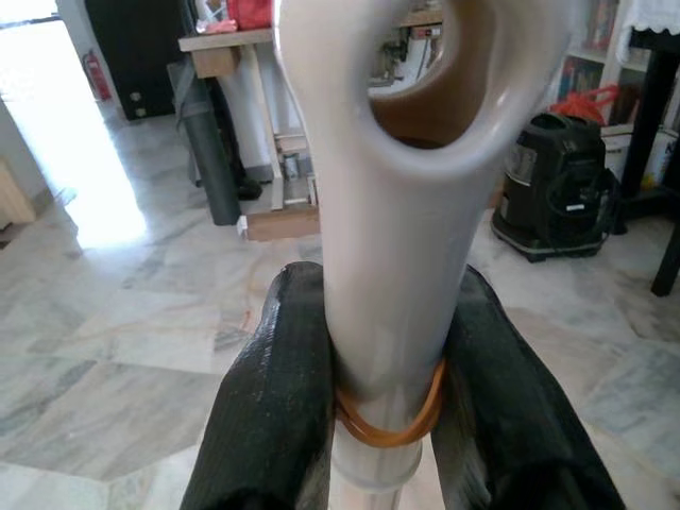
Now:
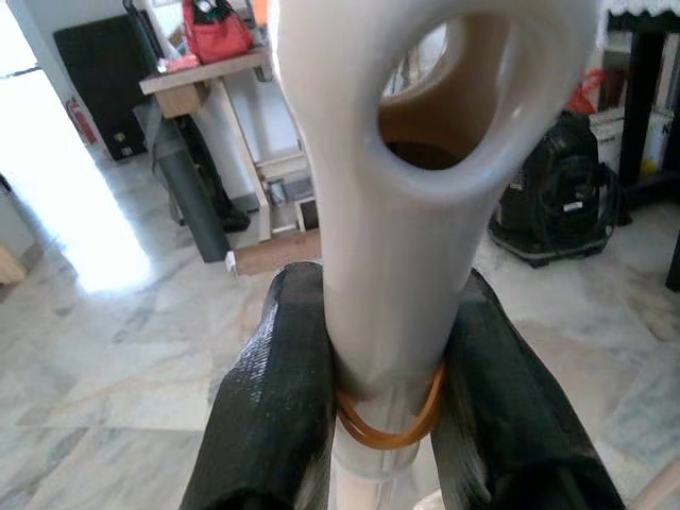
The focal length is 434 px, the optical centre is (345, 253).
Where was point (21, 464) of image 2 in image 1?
[31, 386]
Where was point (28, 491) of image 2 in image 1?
[37, 409]
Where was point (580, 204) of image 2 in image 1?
[582, 206]
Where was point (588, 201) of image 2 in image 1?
[589, 204]
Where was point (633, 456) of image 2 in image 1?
[604, 432]
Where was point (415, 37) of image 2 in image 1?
on the gripper
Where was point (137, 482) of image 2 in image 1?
[142, 413]
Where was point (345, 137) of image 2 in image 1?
moved
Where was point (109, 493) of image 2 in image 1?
[116, 419]
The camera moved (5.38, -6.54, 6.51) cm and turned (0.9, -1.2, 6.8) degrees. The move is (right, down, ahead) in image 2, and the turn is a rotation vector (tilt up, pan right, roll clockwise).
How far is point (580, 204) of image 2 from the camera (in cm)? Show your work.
Match in image 1: (582, 206)
Lens distortion: small
Without the rotation = (582, 206) rotated by (-0.9, 1.2, -6.8) degrees = (586, 184)
Shift in y = 184 − 204 = -20 px
Pixels from centre = 184 − 253 = -69 px
Depth = (focal length × move down − pixels from centre × move ahead) / shift = (434 × (-6.54) − (-69) × 6.51) / (-20) = (-2838.36 − (-449.19)) / (-20) = -2389.17 / (-20) = 119.5 cm
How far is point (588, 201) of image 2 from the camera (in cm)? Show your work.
Match in image 1: (589, 204)
Lens distortion: small
Without the rotation = (589, 204) rotated by (-0.9, 1.2, -6.8) degrees = (593, 181)
Shift in y = 181 − 201 = -20 px
Pixels from centre = 181 − 253 = -72 px
Depth = (focal length × move down − pixels from centre × move ahead) / shift = (434 × (-6.54) − (-72) × 6.51) / (-20) = (-2838.36 − (-468.72)) / (-20) = -2369.64 / (-20) = 118.5 cm
